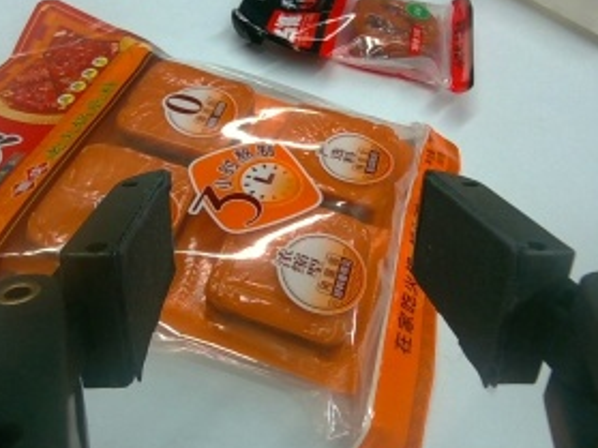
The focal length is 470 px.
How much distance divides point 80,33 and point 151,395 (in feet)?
0.715

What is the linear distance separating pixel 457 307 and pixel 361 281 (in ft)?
0.300

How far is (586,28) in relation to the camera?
37.7 centimetres

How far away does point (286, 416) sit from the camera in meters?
0.171

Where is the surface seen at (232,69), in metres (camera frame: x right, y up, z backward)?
(-0.040, 0.093, -0.277)

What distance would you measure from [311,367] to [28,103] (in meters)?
0.193

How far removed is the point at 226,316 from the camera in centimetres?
17.8

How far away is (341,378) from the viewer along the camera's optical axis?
17.7 cm

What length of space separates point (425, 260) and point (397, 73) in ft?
0.735

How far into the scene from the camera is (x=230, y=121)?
0.744 feet

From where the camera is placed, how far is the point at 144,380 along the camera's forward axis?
17.1 centimetres

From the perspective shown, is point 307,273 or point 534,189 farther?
point 534,189

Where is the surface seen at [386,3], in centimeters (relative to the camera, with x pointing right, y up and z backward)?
(5.8, 14.8, -31.4)

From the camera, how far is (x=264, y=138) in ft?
0.739

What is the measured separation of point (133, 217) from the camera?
0.084 m

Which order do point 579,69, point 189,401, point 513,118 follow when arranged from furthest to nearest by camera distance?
point 579,69, point 513,118, point 189,401

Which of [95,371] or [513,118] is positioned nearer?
[95,371]

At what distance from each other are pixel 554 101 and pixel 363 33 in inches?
5.29

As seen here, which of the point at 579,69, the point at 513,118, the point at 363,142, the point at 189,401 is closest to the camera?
the point at 189,401

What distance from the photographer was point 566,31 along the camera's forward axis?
37.2 centimetres

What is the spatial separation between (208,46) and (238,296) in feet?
0.609

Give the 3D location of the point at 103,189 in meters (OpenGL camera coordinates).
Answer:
(-0.084, 0.015, -0.196)

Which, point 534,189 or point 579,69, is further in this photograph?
point 579,69
